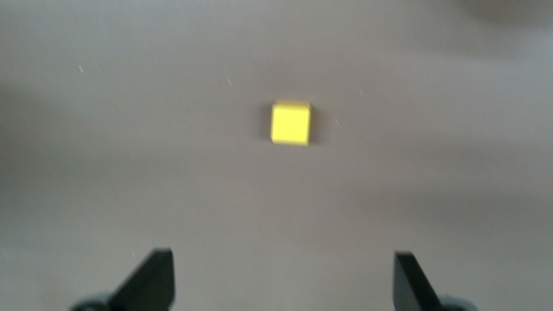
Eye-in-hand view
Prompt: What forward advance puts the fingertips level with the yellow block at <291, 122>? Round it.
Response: about 35 cm

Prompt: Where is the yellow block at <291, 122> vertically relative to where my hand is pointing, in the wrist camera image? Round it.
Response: up: 2 cm

